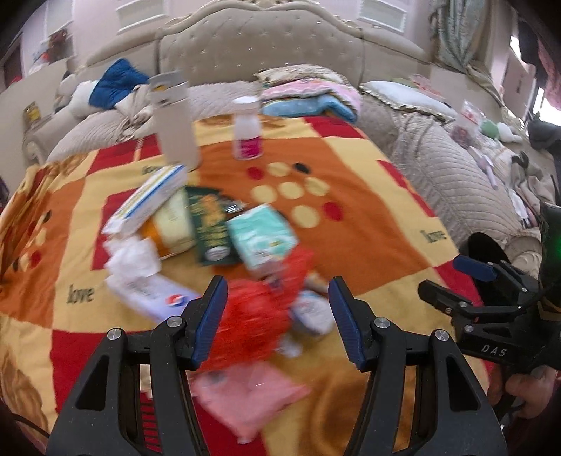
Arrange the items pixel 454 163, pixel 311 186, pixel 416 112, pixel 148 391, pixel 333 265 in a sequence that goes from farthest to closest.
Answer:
pixel 416 112, pixel 454 163, pixel 311 186, pixel 333 265, pixel 148 391

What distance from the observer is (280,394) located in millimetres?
137

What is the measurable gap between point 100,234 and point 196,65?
1.41 meters

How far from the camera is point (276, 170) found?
0.34 metres

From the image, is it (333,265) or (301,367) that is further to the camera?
(333,265)

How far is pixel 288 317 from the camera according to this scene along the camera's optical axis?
158mm

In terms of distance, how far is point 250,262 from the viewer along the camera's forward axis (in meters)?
0.21

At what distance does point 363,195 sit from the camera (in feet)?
1.00

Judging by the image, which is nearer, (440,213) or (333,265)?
(333,265)

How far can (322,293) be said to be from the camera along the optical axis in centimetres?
19.6

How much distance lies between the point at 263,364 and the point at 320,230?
172mm

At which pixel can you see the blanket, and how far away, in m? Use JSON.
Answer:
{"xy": [368, 218], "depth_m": 0.279}

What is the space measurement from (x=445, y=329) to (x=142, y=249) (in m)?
0.34

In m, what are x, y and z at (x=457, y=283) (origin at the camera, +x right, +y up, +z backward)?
(0.246, -0.075, -0.213)

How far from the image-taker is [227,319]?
0.458 ft

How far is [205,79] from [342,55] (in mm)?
976

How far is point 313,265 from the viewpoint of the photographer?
237 millimetres

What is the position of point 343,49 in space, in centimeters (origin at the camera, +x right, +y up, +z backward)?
(46.7, 128.4, -108.9)
